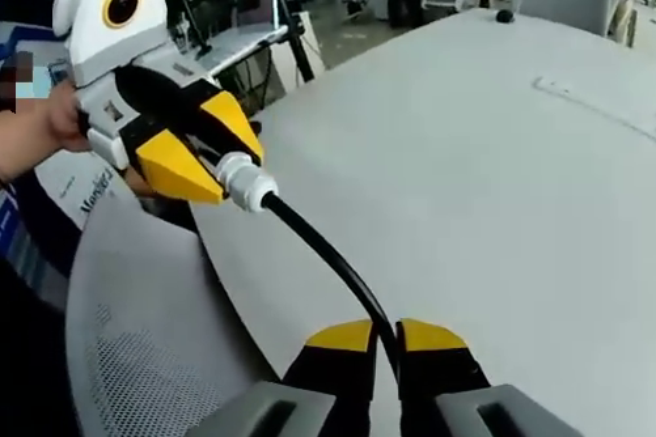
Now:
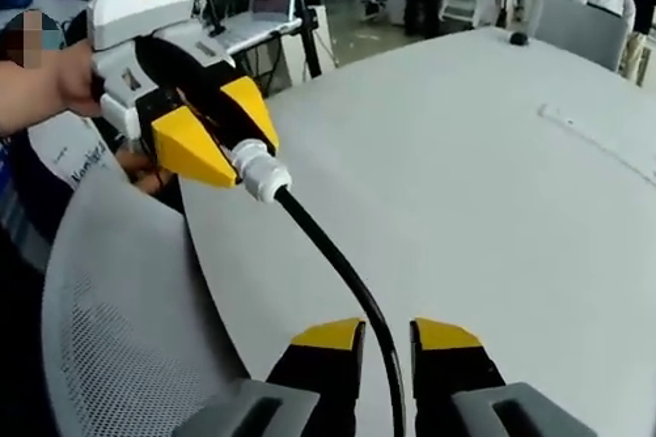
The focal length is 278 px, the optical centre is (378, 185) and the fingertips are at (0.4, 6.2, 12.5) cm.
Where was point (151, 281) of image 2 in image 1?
[172, 301]
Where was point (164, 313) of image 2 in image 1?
[188, 330]
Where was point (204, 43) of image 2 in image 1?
[181, 64]
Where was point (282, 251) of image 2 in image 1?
[295, 255]
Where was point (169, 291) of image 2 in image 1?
[191, 307]
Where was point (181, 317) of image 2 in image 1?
[205, 329]
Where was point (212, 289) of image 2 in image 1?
[234, 301]
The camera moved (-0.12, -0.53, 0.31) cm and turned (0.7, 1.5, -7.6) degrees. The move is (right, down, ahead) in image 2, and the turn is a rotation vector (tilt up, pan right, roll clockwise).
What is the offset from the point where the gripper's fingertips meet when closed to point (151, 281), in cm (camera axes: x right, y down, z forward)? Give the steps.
Same point in image 1: (172, 301)
Lens distortion: too large to triangulate
Depth by eye ≈ 20.6 cm
Right of the camera ≈ -23.9 cm
Down from the camera ≈ 10.2 cm
Offset = (right, down, depth) - fingertips = (-23.9, 10.2, 20.6) - (0.4, 6.2, 12.5) = (-24.3, 4.0, 8.1) cm
Between the fingers? no
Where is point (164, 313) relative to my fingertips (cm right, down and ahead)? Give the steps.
Same point in image 1: (188, 330)
Lens distortion: too large to triangulate
Depth by eye ≈ 19.4 cm
Right of the camera ≈ -21.4 cm
Down from the camera ≈ 12.8 cm
Offset = (right, down, depth) - fingertips = (-21.4, 12.8, 19.4) - (0.4, 6.2, 12.5) = (-21.8, 6.6, 6.9) cm
Between the fingers? no
